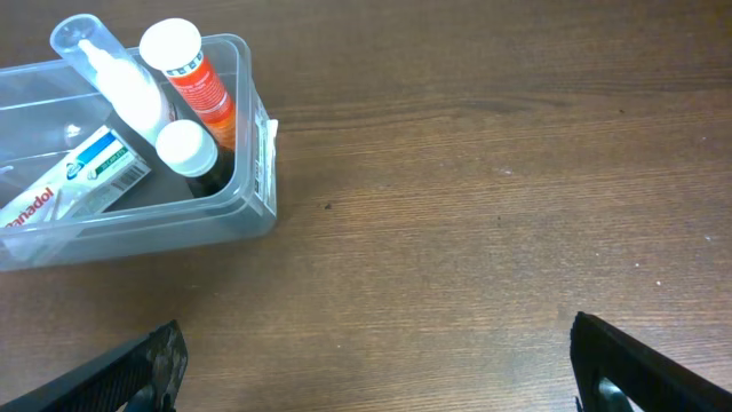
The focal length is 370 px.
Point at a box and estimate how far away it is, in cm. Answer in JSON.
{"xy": [54, 109], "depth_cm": 31.3}
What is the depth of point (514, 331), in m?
0.271
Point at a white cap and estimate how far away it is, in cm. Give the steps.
Position in the image: (187, 148)
Edge pixels: (165, 127), (208, 170)
Apparent size = sqrt((208 - 165)^2 + (170 - 127)^2) = 61 px
Actual size ≈ 3.5 cm
Distance from the camera = focal length * actual size / apparent size = 370 * 3.5 / 61 = 21.2 cm
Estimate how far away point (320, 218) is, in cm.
31.6
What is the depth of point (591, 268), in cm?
28.1
